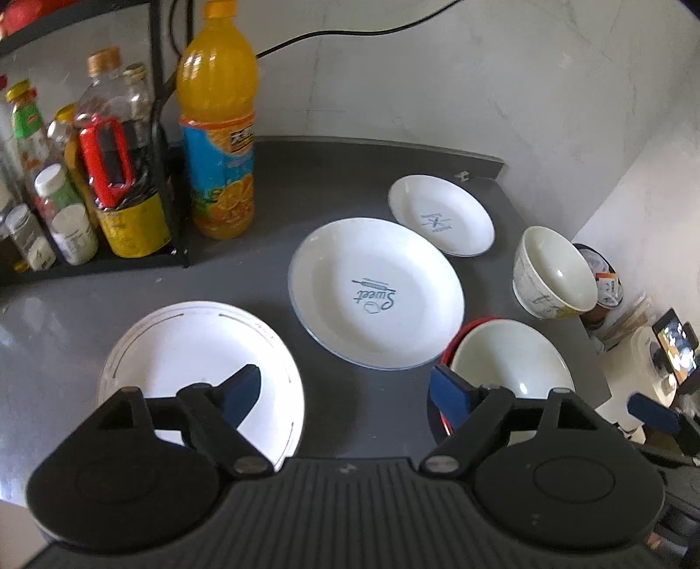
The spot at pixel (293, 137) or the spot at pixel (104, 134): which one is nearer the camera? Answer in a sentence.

Pretty sure it's the spot at pixel (104, 134).

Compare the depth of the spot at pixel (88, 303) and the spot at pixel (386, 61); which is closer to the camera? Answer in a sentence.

The spot at pixel (88, 303) is nearer the lens.

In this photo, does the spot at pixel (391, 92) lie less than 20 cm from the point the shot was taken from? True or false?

false

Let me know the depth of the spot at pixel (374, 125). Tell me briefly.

Somewhere near 50.7 cm.

